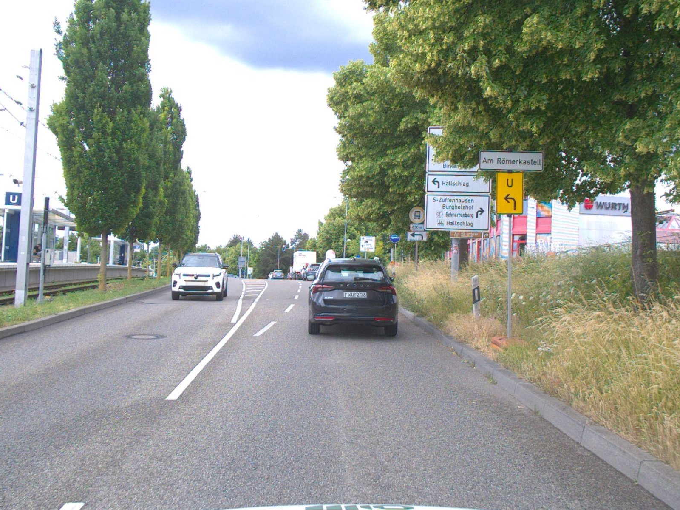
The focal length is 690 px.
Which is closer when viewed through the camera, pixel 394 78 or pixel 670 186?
pixel 670 186

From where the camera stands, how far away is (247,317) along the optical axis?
1703 centimetres

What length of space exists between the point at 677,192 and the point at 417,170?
609 inches

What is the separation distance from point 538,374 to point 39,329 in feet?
31.8

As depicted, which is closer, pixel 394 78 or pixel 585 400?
pixel 585 400

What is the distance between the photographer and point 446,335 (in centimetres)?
1266

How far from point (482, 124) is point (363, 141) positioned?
15.0m

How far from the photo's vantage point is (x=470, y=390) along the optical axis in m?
8.11

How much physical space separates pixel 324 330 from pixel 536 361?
6.49m

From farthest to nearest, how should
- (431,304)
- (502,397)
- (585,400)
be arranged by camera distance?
1. (431,304)
2. (502,397)
3. (585,400)

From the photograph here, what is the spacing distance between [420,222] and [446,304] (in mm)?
10973

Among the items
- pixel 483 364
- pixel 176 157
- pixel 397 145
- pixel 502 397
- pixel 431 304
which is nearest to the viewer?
pixel 502 397

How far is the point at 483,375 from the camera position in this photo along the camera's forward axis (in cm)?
913

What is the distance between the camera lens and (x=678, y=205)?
839cm

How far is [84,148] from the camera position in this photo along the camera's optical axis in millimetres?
24205

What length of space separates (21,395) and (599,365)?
599 centimetres

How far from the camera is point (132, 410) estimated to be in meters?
6.70

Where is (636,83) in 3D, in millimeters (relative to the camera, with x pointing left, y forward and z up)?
(-4280, 10019, 2365)

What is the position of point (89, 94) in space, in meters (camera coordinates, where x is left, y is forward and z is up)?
(8.87, 24.13, 5.43)

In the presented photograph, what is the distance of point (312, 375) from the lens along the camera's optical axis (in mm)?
8881

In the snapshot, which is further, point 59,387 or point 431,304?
point 431,304

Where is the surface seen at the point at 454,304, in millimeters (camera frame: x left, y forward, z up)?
(-2441, 14697, -1001)

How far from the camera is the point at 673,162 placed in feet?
27.4
